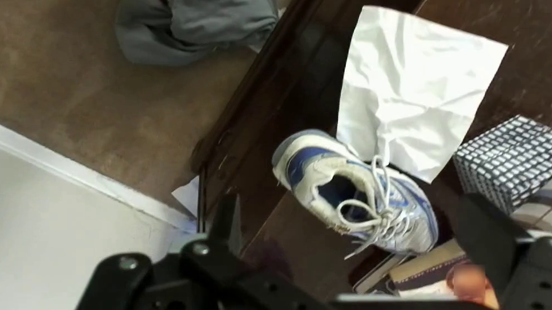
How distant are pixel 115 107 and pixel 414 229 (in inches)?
40.43

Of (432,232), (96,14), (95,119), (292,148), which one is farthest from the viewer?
(95,119)

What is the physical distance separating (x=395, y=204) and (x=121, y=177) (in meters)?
1.110

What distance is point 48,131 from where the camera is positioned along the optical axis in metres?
1.273

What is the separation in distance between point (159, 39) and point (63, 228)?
57.6 centimetres

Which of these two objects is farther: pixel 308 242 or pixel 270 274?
pixel 308 242

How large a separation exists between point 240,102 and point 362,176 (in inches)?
32.62

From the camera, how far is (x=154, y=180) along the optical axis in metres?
1.398

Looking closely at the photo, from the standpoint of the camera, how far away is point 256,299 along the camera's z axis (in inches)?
3.42

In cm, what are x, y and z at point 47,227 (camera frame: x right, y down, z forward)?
(-59.2, 18.9, 105.1)

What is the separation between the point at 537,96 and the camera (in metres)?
0.563

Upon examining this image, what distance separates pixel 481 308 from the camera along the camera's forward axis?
0.092 meters

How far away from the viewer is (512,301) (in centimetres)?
8.7

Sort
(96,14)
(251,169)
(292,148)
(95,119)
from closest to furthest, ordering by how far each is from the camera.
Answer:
(292,148)
(251,169)
(96,14)
(95,119)

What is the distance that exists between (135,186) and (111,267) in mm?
1369

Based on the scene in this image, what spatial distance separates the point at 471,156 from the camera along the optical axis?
539mm

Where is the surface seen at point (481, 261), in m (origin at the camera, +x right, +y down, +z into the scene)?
(0.071, 0.037, 0.142)

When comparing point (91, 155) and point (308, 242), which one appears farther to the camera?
point (91, 155)

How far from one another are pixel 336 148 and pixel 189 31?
0.745 metres

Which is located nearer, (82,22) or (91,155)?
(82,22)

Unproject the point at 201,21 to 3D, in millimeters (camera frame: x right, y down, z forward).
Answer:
(-197, -354, 1083)

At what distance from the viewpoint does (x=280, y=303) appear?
0.086m

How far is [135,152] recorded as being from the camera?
134.9 centimetres
